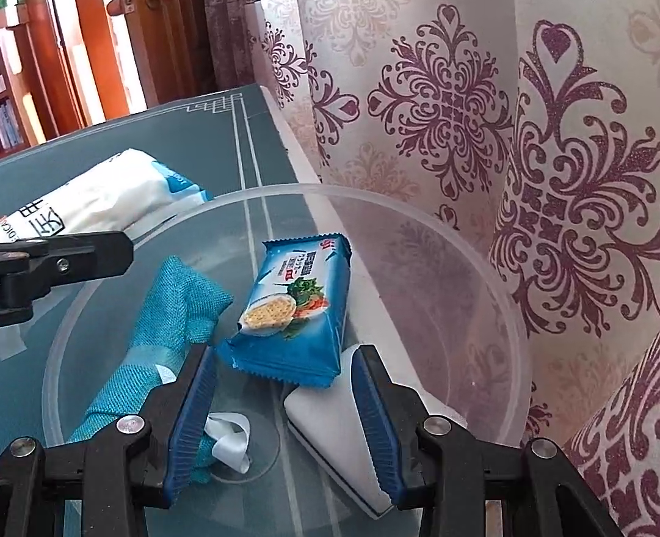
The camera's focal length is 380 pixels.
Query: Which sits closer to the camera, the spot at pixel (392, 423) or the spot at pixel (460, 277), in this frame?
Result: the spot at pixel (392, 423)
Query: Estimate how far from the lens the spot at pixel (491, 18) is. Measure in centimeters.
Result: about 16.7 cm
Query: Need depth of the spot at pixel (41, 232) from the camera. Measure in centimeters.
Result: about 11.3 cm
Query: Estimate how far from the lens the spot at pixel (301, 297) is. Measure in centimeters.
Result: about 16.6 cm
